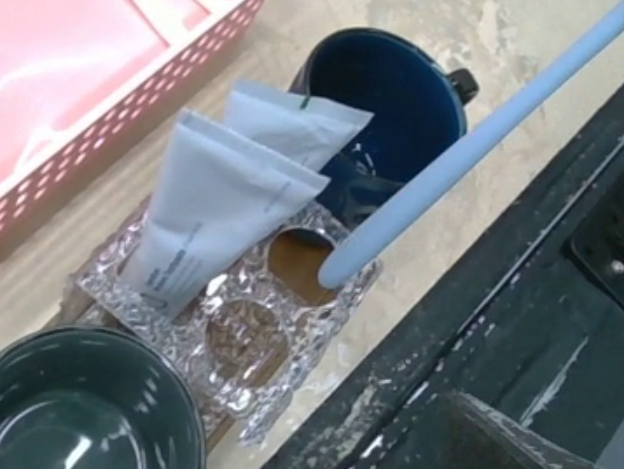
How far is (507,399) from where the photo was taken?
1.533ft

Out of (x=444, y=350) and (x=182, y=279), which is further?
(x=444, y=350)

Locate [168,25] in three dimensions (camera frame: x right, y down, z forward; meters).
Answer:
(-0.091, -0.130, 0.474)

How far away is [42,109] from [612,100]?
0.437 m

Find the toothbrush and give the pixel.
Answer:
(511,119)

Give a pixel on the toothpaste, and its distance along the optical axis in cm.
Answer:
(205, 198), 24.4 cm

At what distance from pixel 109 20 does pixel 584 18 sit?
1.292ft

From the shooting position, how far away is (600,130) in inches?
23.66

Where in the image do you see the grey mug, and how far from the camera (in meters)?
(83, 459), 0.328 meters

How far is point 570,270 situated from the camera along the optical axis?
20.83 inches

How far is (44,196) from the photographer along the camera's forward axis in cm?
38.1

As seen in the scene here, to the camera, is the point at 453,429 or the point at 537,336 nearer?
the point at 453,429

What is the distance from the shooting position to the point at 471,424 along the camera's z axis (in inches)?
5.02

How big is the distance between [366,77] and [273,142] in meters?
0.157

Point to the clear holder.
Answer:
(250, 340)

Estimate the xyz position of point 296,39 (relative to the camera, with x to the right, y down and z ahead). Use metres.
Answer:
(-0.012, -0.131, 0.517)

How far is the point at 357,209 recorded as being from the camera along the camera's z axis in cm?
37.7

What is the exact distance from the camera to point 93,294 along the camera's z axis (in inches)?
11.24

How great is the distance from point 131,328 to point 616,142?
0.449 meters

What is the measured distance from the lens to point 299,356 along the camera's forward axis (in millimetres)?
313
